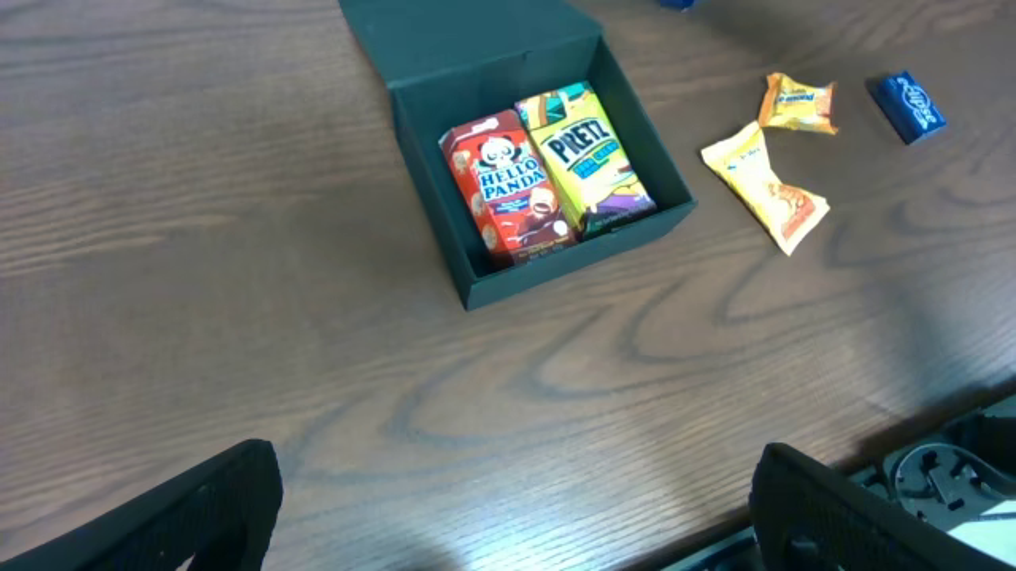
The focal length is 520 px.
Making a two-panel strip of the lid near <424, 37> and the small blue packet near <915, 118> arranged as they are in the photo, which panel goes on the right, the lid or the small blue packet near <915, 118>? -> the small blue packet
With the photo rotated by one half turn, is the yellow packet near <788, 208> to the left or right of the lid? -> left
